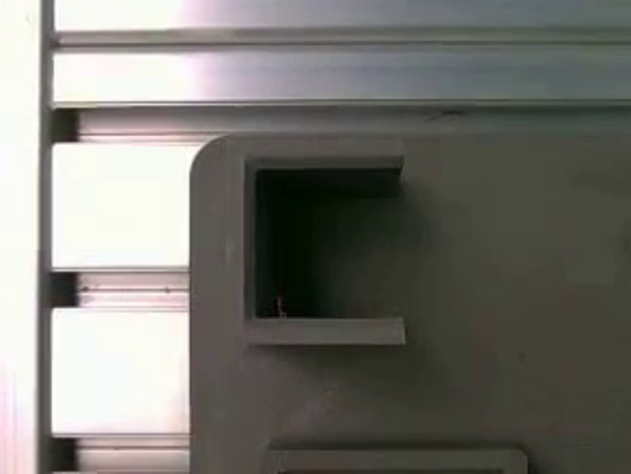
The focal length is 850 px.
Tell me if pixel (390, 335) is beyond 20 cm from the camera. no
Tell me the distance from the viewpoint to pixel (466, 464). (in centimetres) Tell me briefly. From where the picture was taken, pixel (466, 464) is about 18.2 cm away.
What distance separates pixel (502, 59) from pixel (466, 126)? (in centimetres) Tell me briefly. From pixel (502, 59) to pixel (466, 126) it is 1.8 cm.
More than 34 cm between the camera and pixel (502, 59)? no
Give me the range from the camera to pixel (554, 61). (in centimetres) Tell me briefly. Along the camera's viewing axis, pixel (554, 61) is 20.8 cm out.
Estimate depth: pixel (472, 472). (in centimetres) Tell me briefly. The range from the camera to pixel (472, 472) is 18.3 cm.
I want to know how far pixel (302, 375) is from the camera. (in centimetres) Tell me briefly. Pixel (302, 375) lies at roughly 19.6 cm from the camera.
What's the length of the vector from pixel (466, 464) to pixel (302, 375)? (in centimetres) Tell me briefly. The Euclidean distance from pixel (466, 464) to pixel (302, 375) measures 4.2 cm.
